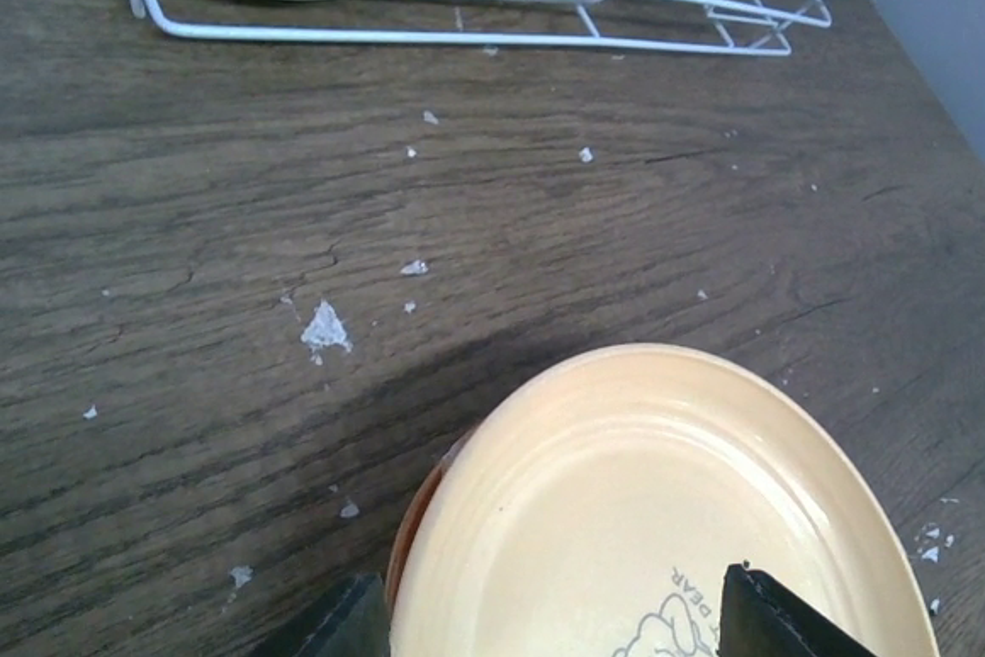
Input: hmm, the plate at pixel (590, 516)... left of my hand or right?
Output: Right.
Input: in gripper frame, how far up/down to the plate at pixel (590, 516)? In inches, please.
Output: 2 inches down.
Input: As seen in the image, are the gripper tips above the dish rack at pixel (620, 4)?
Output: No.
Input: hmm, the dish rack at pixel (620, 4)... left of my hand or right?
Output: Right.
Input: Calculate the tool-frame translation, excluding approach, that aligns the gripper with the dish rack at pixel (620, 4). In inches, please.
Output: 2 inches right, 4 inches up.
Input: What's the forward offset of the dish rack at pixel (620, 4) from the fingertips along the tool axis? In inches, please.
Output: About 15 inches.
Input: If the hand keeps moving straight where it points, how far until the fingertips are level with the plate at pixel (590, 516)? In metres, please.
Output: About 0.10 metres.
